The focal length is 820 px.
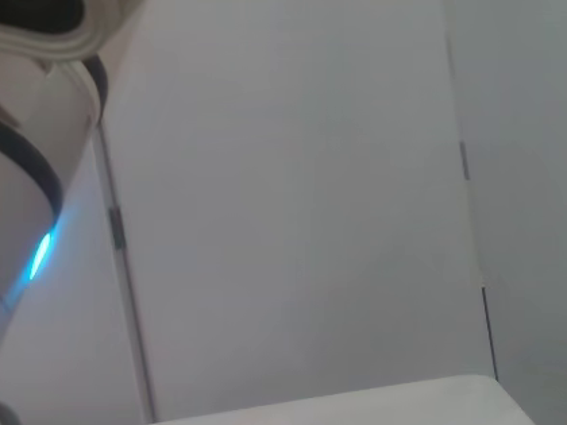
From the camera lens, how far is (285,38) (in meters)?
0.845

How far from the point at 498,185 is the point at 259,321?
0.284 metres

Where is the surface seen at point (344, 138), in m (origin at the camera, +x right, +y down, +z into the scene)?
(0.064, -0.078, 0.858)

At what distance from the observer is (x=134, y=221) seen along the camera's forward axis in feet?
2.738

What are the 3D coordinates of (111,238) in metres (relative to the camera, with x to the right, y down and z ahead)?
(-0.174, 0.026, 0.831)

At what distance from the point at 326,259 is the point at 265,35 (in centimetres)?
24.0

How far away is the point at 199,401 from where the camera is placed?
2.811 feet

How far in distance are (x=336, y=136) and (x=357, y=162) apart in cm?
3.4

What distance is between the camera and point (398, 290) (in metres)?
0.874

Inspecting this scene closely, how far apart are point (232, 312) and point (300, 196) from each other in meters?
0.140

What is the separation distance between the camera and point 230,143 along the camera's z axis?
2.767ft

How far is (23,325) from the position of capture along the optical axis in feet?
2.748

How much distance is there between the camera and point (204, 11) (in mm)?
830

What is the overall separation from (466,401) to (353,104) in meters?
0.321

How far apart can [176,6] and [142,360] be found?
362mm

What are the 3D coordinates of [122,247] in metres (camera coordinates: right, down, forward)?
(-0.164, 0.036, 0.834)

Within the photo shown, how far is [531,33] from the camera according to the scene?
75.3cm

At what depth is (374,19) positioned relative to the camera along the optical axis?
0.857 metres
